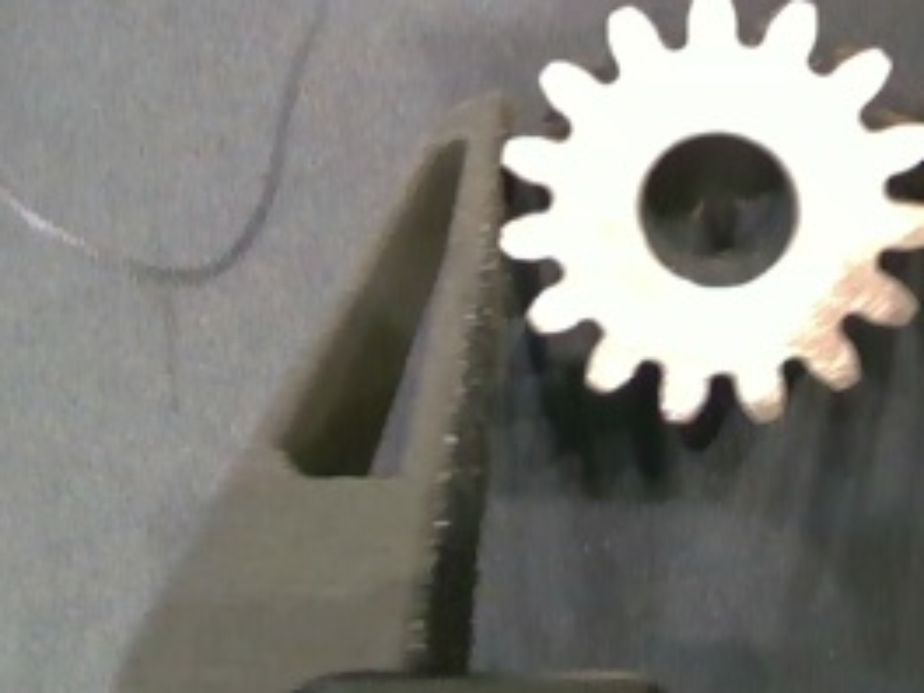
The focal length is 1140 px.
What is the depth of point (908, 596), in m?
0.14
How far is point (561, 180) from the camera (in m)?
0.10
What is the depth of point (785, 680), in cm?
13.9
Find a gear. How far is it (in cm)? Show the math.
Location: (705, 96)
Endpoints: (551, 204), (922, 204)
Size in pixels = 922 - 551 = 371 px
True size ≈ 3.3 cm
Depth = focal length * true size / size in pixels = 1140 * 3.3 / 371 = 10.1 cm
